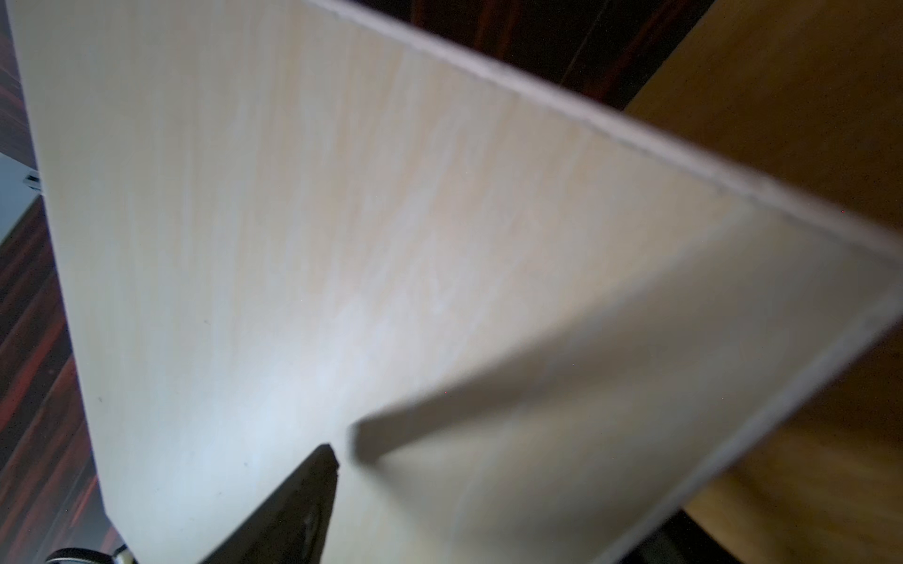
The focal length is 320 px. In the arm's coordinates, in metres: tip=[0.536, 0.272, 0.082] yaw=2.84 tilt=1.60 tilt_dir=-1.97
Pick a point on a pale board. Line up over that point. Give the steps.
Pale board: pixel (355, 228)
Going straight down, the gripper lands at: (469, 463)
Error right in the image ≈ 0.052 m (as if seen from straight overhead; perspective puts the point's pixel left of the landing spot)
Error up in the image ≈ 0.005 m
Image right, in the arm's axes = (cos(yaw), sin(yaw)) = (cos(2.84), sin(2.84)) = (-0.955, 0.297)
Image up, in the arm's axes = (-sin(yaw), cos(yaw)) = (-0.297, -0.955)
Move = error right * image right + error up * image up = 0.052 * (-0.955, 0.297) + 0.005 * (-0.297, -0.955) = (-0.051, 0.011) m
Target = tip + move = (0.536, 0.272) + (-0.051, 0.011) = (0.485, 0.283) m
Length of the move = sqrt((-0.051)^2 + 0.011^2) = 0.052 m
Lined up already (within 0.02 m)? 0.052 >= 0.02, so no
